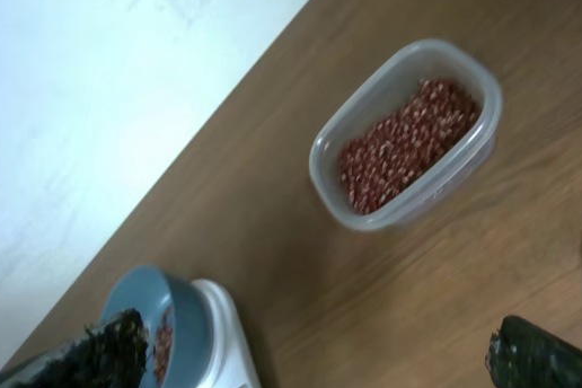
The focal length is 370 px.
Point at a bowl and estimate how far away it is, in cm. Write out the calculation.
Pixel: (429, 60)
Edge pixels: (332, 214), (480, 65)
Span in pixels = √((480 − 332)² + (214 − 65)²) = 210 px
Actual span ≈ 16.1 cm
Depth = focal length × actual span ÷ span in pixels = 370 × 16.1 ÷ 210 = 28.4 cm
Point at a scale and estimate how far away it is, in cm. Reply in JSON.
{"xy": [230, 382], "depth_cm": 39.6}
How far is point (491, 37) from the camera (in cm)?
35.2
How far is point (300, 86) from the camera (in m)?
0.505
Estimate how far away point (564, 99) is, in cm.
29.6
